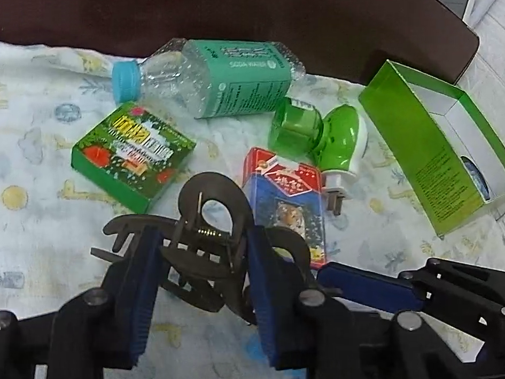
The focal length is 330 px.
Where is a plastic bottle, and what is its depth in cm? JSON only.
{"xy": [220, 77], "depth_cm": 22.5}
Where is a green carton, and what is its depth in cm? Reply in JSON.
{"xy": [457, 166], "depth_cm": 25.6}
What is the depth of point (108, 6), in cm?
22.1
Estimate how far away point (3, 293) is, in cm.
13.2
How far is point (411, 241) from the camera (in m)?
0.254
